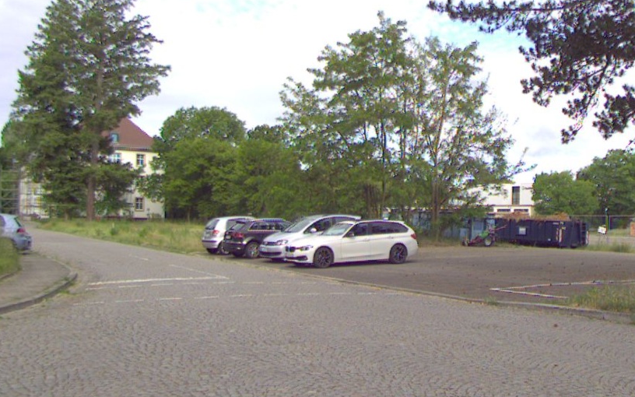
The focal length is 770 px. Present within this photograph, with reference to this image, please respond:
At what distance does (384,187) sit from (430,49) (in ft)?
22.7

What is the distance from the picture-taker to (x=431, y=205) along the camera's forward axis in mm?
38105

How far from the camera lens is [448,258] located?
23672mm

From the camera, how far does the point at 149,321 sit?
34.8 feet

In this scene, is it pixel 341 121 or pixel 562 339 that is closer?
pixel 562 339

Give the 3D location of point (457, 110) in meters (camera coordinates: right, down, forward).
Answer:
(7.39, -4.40, 39.80)

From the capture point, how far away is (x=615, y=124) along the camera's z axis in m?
21.8

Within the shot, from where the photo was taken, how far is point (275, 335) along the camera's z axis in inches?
366

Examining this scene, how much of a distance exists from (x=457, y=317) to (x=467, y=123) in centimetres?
2798

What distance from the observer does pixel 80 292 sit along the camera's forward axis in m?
14.7

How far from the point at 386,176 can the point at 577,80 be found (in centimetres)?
1425

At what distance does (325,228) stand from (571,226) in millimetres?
24117

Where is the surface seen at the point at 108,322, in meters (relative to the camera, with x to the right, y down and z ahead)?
(-2.78, 1.59, 10.42)

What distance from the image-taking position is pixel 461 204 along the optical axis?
3783 centimetres

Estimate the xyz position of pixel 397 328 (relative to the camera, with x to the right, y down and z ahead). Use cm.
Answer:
(106, 163, 996)

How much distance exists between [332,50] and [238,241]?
12.7 meters

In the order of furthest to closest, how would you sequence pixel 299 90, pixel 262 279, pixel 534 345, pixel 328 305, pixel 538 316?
pixel 299 90, pixel 262 279, pixel 328 305, pixel 538 316, pixel 534 345

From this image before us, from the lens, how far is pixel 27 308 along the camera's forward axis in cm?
1201

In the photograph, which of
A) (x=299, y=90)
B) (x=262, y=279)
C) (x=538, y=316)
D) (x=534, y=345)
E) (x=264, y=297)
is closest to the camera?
(x=534, y=345)

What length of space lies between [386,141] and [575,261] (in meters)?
19.3

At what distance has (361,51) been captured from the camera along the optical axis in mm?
35310

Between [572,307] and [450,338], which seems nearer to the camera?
[450,338]

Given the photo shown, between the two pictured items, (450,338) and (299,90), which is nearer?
(450,338)
